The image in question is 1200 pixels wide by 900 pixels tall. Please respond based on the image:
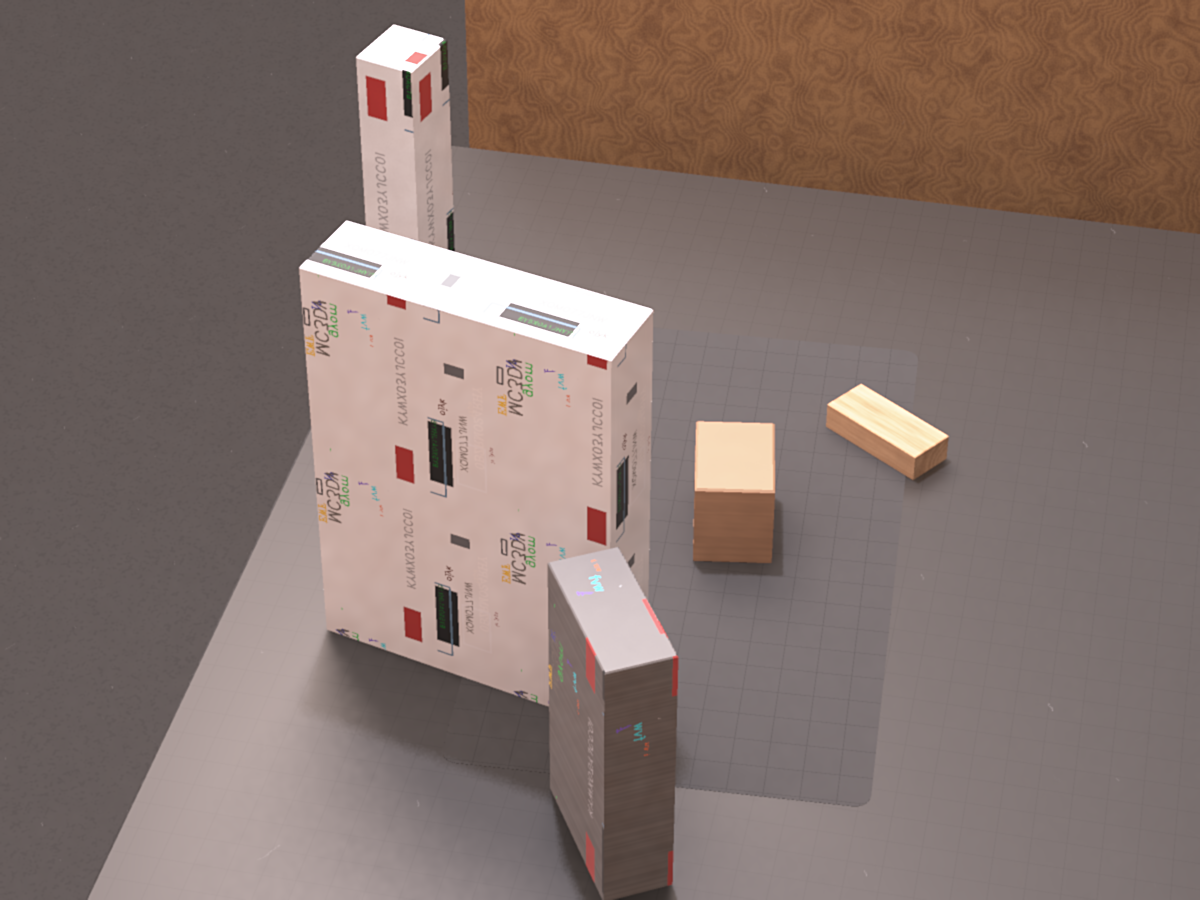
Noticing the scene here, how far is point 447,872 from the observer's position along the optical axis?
157.2 centimetres

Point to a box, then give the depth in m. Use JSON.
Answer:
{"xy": [468, 448], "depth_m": 1.582}

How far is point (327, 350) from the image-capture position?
5.211 ft

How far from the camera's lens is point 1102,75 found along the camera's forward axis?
2.125 metres

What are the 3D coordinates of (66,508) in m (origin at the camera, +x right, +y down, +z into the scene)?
(-0.514, 0.056, 2.770)

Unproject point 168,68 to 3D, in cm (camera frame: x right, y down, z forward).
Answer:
(-51.2, -45.3, 341.1)

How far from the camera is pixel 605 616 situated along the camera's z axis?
4.865ft

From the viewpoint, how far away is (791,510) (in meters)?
1.816

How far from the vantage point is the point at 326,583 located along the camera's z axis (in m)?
1.702

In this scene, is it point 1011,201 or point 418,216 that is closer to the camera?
point 418,216

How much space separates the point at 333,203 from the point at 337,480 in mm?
1574

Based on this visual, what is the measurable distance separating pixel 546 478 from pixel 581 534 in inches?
1.51

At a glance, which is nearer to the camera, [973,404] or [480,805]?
[480,805]

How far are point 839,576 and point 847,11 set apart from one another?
0.549m

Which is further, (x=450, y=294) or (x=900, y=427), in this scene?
(x=900, y=427)

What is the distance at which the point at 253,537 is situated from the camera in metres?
2.736

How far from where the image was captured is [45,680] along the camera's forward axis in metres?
2.580

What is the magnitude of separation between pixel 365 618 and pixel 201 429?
1.198 m
